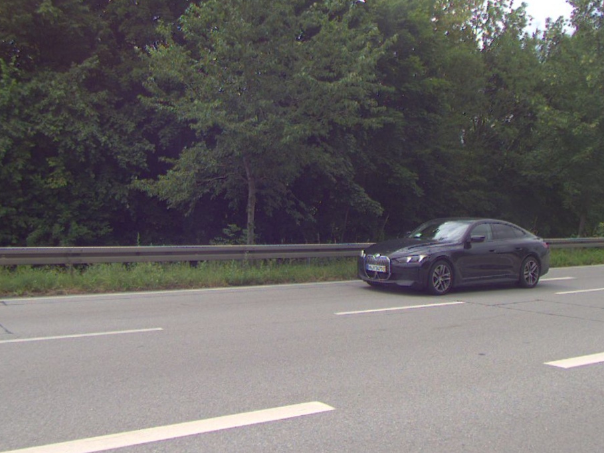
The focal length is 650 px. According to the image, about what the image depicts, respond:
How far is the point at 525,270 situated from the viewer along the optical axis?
48.6ft

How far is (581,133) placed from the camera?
27.6 metres

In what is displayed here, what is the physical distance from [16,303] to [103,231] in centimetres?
1219

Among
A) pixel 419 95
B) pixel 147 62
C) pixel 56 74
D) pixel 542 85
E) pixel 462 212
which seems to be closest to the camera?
pixel 147 62

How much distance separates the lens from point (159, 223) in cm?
2362

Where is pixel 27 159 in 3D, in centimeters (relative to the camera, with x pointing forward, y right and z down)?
(2033, -890, -209)

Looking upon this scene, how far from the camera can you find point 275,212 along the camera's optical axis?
26521 mm

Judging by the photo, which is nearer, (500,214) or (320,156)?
(320,156)

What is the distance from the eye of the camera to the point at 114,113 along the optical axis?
67.8ft

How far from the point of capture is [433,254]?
529 inches

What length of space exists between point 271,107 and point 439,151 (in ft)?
49.3

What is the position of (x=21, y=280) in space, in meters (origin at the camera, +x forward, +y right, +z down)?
(11.26, -5.02, 0.94)

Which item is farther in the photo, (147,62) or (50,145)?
(50,145)

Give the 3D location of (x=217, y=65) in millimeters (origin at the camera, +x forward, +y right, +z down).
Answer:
(16777, -2202, -4018)

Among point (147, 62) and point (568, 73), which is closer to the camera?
point (147, 62)

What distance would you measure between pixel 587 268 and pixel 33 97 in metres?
16.7

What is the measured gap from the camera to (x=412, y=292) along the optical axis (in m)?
12.3

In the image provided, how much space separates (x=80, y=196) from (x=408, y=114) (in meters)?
12.7

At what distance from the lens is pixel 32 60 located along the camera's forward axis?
960 inches

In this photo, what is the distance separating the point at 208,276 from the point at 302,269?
245 cm

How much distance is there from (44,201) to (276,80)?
8728 mm

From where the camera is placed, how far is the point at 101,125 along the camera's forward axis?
20.3 m

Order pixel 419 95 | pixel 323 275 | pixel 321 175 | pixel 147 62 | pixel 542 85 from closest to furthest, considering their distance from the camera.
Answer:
1. pixel 323 275
2. pixel 147 62
3. pixel 321 175
4. pixel 419 95
5. pixel 542 85
